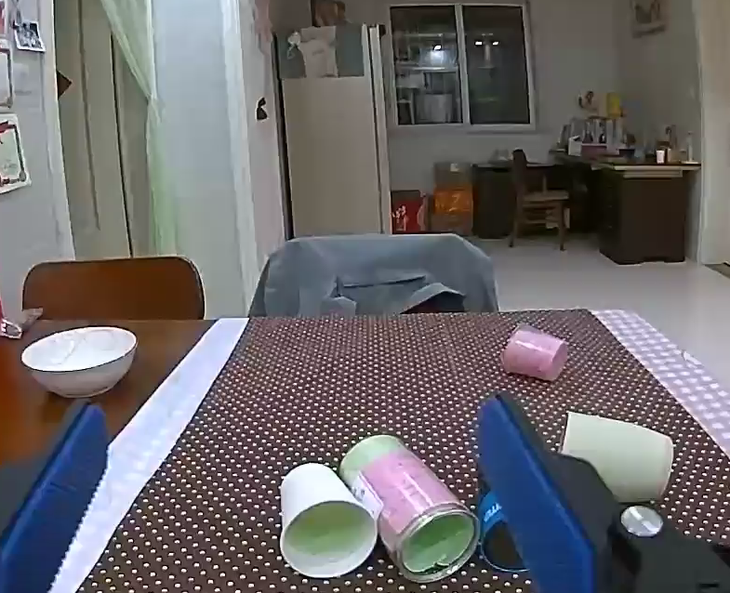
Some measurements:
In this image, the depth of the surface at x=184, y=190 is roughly 246 cm.
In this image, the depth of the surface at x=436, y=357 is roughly 81 cm.
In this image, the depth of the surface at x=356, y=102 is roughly 387 cm.
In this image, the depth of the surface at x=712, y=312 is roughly 286 cm.
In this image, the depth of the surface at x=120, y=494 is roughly 50 cm.
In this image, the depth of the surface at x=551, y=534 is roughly 9 cm.
